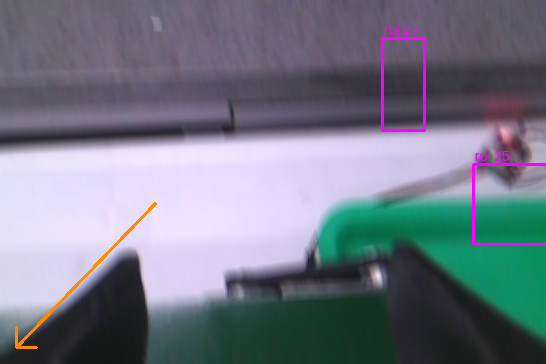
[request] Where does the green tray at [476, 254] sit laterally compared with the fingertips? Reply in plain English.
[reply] The TCP must translate sideways to align with the green tray at [476, 254], by 17.1 cm to the right.
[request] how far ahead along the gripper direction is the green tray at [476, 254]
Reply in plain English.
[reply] The remaining forward travel before the fingers are even with the green tray at [476, 254] is 26.3 cm.
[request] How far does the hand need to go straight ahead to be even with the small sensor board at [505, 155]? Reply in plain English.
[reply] The gripper's remaining advance to be level with the small sensor board at [505, 155] is 33.8 cm.
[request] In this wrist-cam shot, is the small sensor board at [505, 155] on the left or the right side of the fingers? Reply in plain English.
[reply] Relative to the end effector, the small sensor board at [505, 155] falls on the right.
